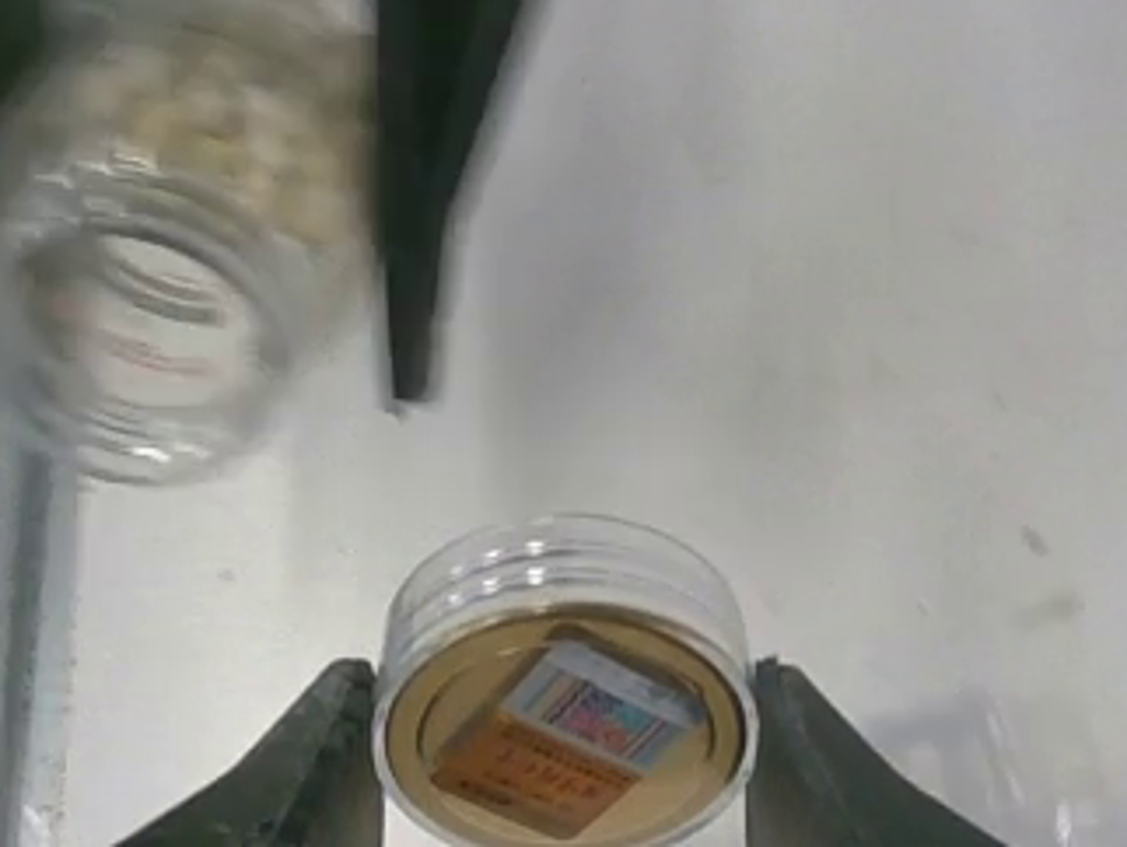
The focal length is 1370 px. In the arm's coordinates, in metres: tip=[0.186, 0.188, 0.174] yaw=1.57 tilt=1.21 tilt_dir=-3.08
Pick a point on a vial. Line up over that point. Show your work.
Vial: at (568, 719)
Going straight down, the gripper lands at: (573, 695)
Error right in the image ~ 0.002 m
Error up in the image ~ -0.005 m
Image right, in the arm's axes = (cos(yaw), sin(yaw)) = (cos(1.57), sin(1.57)) = (0.001, 1.000)
Image up, in the arm's axes = (-sin(yaw), cos(yaw)) = (-1.000, 0.001)
Move = error right * image right + error up * image up = 0.002 * (0.001, 1.000) + (-0.005) * (-1.000, 0.001) = (0.005, 0.002) m
New position = tip + move = (0.186, 0.188) + (0.005, 0.002) = (0.191, 0.190) m
Length of the move = sqrt(0.005**2 + 0.002**2) = 0.005 m
Lined up before moving (within 0.02 m)? 0.005 < 0.02, so yes
